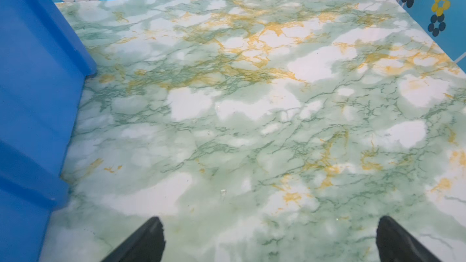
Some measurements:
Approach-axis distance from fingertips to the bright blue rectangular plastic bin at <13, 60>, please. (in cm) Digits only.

9.0

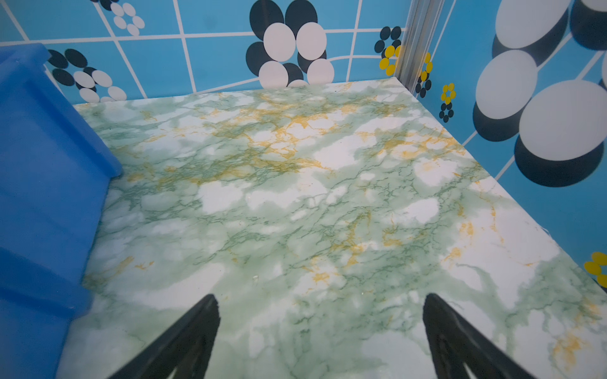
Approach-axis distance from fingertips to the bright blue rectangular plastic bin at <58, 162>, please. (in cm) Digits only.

9.7

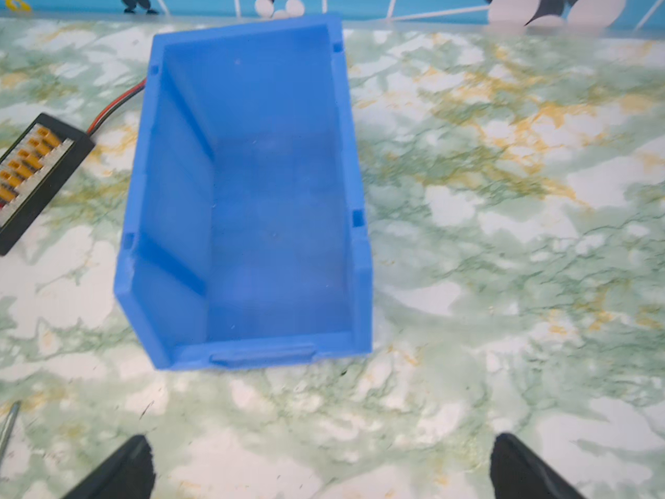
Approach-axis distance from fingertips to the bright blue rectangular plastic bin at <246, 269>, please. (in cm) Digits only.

22.0

